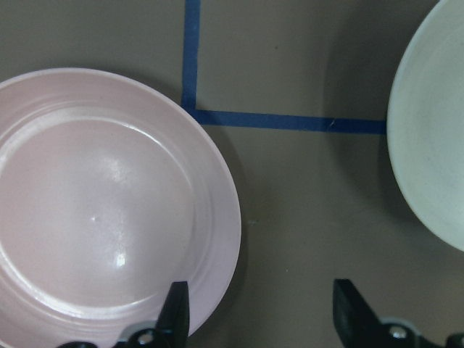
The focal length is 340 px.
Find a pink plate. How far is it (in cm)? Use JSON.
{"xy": [119, 202], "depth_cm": 23.7}
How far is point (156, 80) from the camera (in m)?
0.23
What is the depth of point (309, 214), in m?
0.25
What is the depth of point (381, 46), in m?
0.23
